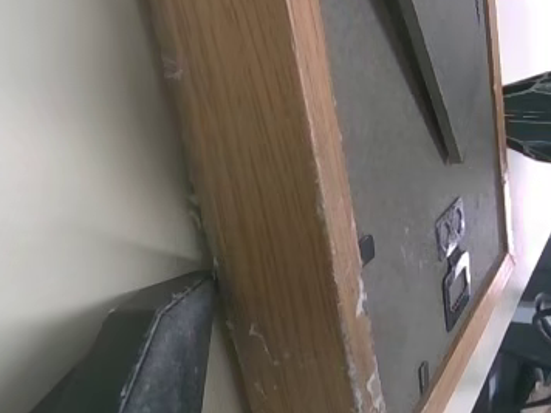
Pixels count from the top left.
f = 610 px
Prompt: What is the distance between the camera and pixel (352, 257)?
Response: 90 millimetres

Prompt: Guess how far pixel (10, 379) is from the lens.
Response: 74 millimetres

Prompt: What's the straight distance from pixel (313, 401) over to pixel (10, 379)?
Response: 45 millimetres

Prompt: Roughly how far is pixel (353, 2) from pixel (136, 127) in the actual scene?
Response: 47 millimetres

